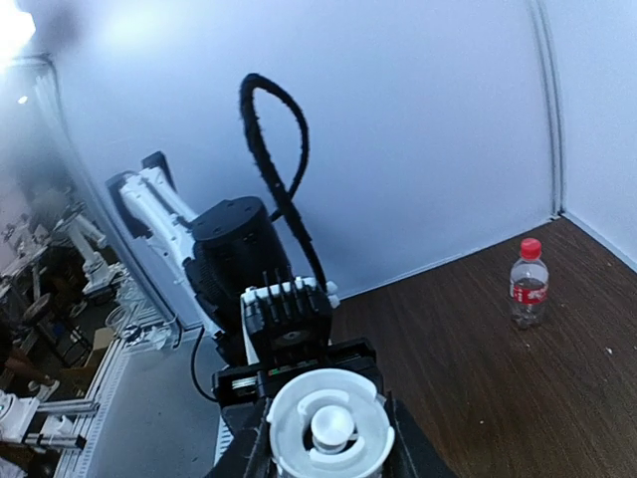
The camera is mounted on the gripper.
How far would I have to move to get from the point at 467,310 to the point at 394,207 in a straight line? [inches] approx. 10.0 inches
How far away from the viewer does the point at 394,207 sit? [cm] approx. 68.6 centimeters
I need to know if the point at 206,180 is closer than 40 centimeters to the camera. nope
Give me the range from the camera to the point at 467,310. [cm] approx. 56.6 centimeters
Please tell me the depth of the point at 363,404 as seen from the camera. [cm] approx. 8.1 centimeters
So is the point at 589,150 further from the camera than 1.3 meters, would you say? nope
